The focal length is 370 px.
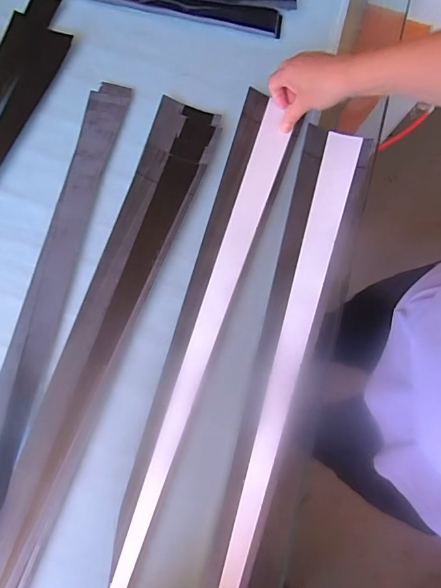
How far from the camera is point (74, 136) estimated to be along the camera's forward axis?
0.548m

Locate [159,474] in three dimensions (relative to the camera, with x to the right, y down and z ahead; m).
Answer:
(-0.081, 0.228, 0.437)

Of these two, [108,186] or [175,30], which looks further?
[175,30]

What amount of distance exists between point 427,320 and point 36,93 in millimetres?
612

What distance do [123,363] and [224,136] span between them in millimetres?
366

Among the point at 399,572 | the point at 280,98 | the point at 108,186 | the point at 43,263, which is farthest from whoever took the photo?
the point at 399,572

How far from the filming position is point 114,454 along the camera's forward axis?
0.446m

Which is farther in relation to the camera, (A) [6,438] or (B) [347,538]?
(B) [347,538]

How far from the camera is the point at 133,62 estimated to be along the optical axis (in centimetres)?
59.4

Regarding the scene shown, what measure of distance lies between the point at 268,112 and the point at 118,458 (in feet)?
1.799

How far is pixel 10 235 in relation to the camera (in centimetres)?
49.3

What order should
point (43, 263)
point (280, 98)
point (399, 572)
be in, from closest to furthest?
point (43, 263) → point (280, 98) → point (399, 572)

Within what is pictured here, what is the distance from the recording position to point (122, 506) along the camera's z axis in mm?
435

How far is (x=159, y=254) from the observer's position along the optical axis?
0.514 metres

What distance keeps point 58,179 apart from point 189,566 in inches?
21.36

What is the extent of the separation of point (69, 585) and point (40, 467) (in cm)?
14.1

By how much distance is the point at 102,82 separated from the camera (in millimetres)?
574

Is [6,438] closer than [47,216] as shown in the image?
Yes

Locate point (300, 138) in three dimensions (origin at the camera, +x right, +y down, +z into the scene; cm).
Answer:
(11.3, -22.9, 58.5)

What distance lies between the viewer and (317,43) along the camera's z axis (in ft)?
2.180

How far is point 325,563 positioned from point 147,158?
1.371 meters

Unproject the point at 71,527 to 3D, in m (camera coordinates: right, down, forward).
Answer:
(-0.186, 0.290, 0.414)

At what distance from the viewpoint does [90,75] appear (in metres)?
0.573
